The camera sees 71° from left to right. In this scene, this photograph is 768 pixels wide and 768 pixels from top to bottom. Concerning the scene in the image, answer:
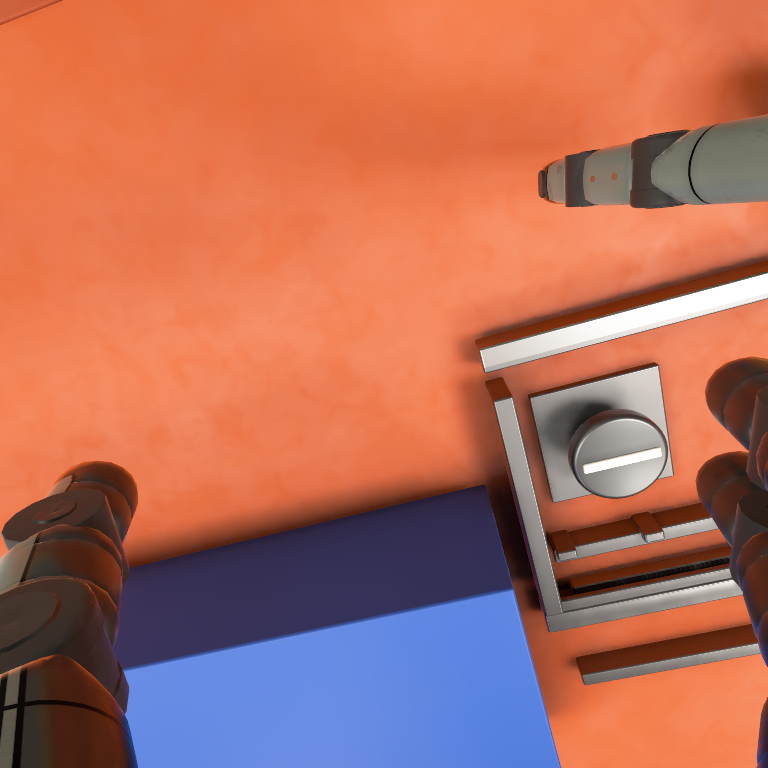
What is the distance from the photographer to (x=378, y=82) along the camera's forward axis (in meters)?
0.359

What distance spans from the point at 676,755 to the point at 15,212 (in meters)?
0.782

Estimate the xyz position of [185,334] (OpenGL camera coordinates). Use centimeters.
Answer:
(-15.6, 3.9, -42.3)

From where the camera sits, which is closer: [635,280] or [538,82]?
[538,82]

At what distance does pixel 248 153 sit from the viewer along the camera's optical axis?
377 mm

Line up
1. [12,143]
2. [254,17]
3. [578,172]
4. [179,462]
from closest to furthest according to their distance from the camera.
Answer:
[578,172], [254,17], [12,143], [179,462]

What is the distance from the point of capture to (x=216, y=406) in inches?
17.42

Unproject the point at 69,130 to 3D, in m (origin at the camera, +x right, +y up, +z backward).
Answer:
(-0.220, 0.178, -0.377)

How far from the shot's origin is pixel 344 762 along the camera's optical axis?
39.1 cm

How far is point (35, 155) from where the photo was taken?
383 millimetres

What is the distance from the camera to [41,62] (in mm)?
363

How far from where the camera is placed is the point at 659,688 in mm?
524

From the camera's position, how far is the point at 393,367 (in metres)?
0.425

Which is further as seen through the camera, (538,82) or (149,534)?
(149,534)

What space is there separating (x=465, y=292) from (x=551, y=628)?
30.2 cm

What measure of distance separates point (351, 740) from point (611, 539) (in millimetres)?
253

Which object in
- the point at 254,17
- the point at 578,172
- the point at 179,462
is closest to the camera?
the point at 578,172

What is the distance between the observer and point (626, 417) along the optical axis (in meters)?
0.384

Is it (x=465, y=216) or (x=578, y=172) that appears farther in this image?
(x=465, y=216)

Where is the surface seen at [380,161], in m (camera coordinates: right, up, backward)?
(-0.002, 0.155, -0.375)

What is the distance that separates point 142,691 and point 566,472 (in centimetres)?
35.5

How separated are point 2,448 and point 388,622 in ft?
1.199

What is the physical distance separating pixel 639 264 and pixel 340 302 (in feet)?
0.726
